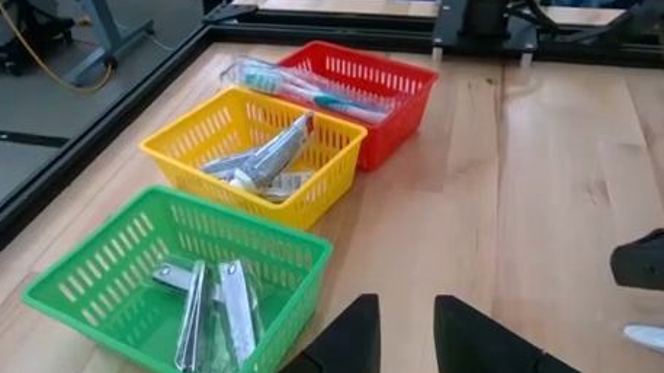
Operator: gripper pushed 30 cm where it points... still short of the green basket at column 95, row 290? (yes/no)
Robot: no
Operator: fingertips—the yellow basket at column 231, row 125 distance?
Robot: 37.7 cm
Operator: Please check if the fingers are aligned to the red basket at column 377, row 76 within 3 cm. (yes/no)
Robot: no
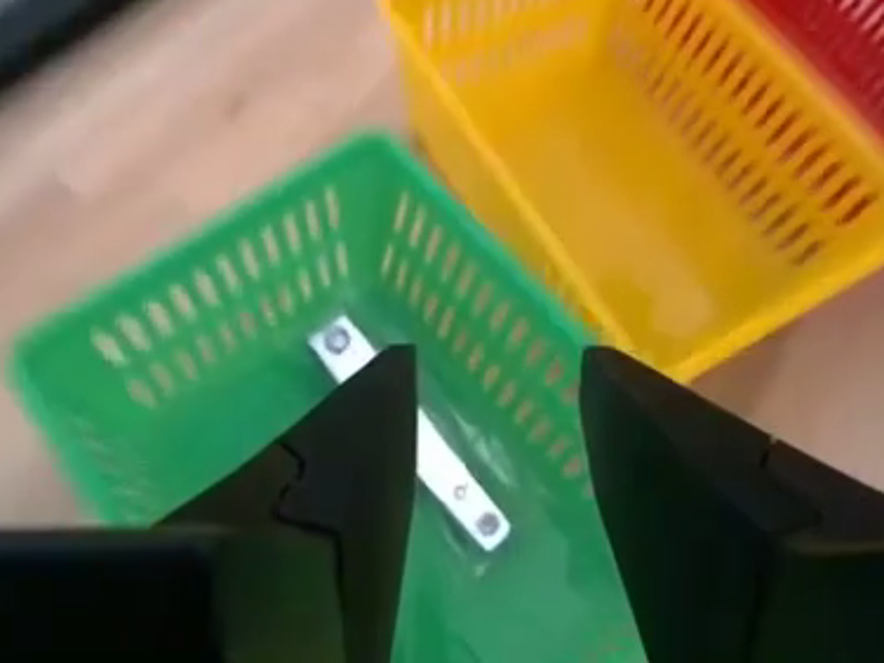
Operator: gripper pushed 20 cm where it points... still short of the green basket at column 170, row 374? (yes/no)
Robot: no
